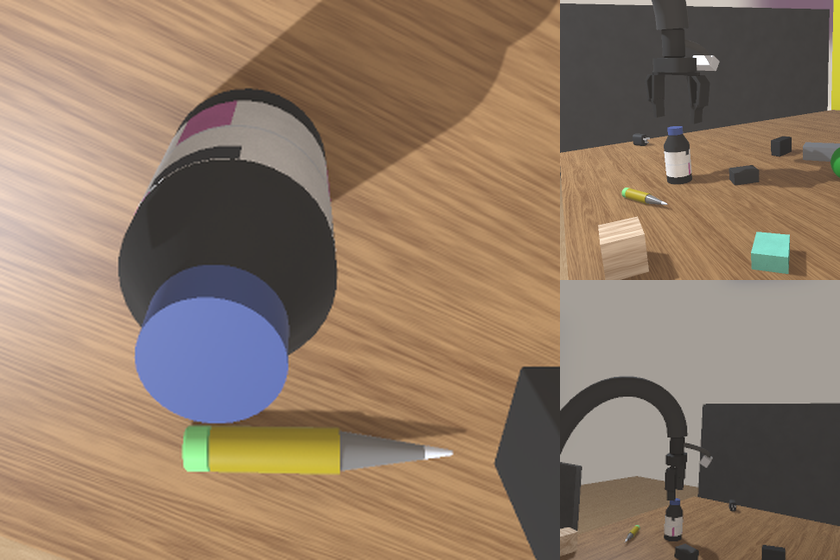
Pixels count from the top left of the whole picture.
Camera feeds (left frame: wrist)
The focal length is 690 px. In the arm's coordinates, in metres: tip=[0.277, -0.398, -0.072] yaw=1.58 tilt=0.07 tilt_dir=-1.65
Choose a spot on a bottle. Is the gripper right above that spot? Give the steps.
Bottle: pixel (231, 257)
Spot straight below the gripper: (240, 359)
Offset right in the image ≈ -0.004 m
Offset up in the image ≈ 0.013 m
Image right, in the arm's axes = (cos(yaw), sin(yaw)) = (cos(1.58), sin(1.58)) = (-0.009, 1.000)
Image up, in the arm's axes = (-sin(yaw), cos(yaw)) = (-1.000, -0.009)
Move = offset right · image right + offset up · image up = -0.004 · (-0.009, 1.000) + 0.013 · (-1.000, -0.009) = (-0.013, -0.004) m
Target = tip + move = (0.277, -0.398) + (-0.013, -0.004) = (0.264, -0.402) m
Distance to move = √((-0.013)² + (-0.004)²) = 0.014 m
Lined up (within 0.02 m)? 0.014 < 0.02, so yes
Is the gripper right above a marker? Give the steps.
Marker: pixel (294, 450)
Spot straight below the gripper: (240, 359)
Offset right in the image ≈ 0.016 m
Offset up in the image ≈ -0.110 m
Image right, in the arm's axes = (cos(yaw), sin(yaw)) = (cos(1.58), sin(1.58)) = (-0.009, 1.000)
Image up, in the arm's axes = (-sin(yaw), cos(yaw)) = (-1.000, -0.009)
Move = offset right · image right + offset up · image up = 0.016 · (-0.009, 1.000) + (-0.110) · (-1.000, -0.009) = (0.110, 0.017) m
Target = tip + move = (0.277, -0.398) + (0.110, 0.017) = (0.387, -0.381) m
Distance to move = √(0.110² + 0.017²) = 0.111 m
Lined up (within 0.02 m)? 0.111 ≥ 0.02, so no
